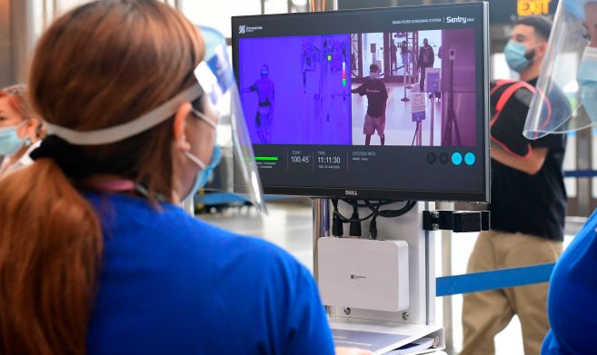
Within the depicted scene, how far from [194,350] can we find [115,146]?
27 centimetres

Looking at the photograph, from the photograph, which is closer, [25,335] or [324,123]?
[25,335]

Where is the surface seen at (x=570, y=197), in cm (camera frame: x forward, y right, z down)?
(987, 286, 21)

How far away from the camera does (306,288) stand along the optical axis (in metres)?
1.18

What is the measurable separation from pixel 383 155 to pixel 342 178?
0.12 metres

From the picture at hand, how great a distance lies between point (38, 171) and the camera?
3.82 ft

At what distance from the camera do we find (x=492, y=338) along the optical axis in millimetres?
4071

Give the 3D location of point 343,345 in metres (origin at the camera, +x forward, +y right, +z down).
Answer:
(2.10, 0.10, 0.37)

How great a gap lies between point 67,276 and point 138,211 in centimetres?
12

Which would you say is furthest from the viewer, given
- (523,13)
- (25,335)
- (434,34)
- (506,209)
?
(523,13)

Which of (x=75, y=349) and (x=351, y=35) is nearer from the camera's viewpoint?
(x=75, y=349)

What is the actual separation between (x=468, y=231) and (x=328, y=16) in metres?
0.60

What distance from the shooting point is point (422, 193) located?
83.5 inches

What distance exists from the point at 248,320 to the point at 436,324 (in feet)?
4.11

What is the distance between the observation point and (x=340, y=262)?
2302mm

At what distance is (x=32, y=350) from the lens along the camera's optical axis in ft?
3.61

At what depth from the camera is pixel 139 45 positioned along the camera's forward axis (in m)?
1.15

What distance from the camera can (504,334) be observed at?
18.1 ft

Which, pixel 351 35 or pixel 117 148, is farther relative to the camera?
pixel 351 35

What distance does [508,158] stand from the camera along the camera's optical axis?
3839 mm

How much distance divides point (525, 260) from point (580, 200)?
20.8 ft

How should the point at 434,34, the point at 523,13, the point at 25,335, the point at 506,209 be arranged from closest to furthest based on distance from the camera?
the point at 25,335 < the point at 434,34 < the point at 506,209 < the point at 523,13

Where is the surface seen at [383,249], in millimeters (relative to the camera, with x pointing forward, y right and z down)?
(2230, 199, 169)
